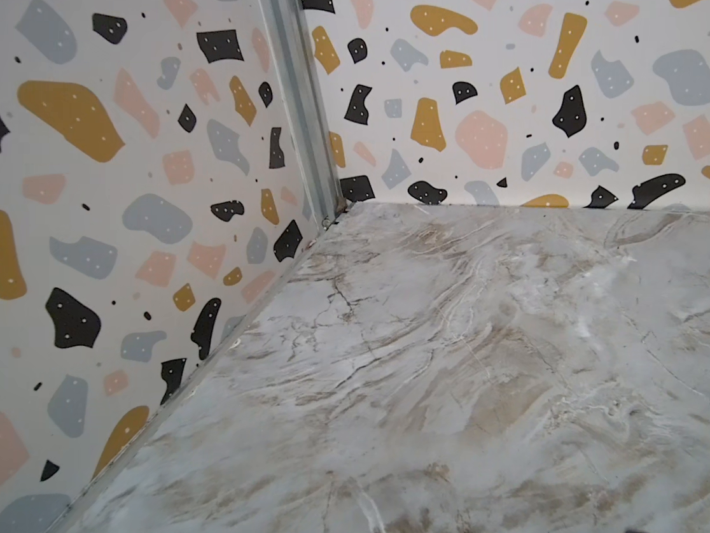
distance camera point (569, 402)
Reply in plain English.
The depth is 0.23 metres.
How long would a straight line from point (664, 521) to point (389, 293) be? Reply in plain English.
Straight line: 0.24 metres.
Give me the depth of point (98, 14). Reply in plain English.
Maybe 0.34 metres.
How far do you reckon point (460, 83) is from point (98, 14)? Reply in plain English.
Somewhere around 0.31 metres.
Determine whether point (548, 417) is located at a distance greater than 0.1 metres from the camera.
yes
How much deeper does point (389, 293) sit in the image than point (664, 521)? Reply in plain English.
It's 0.20 metres farther away.
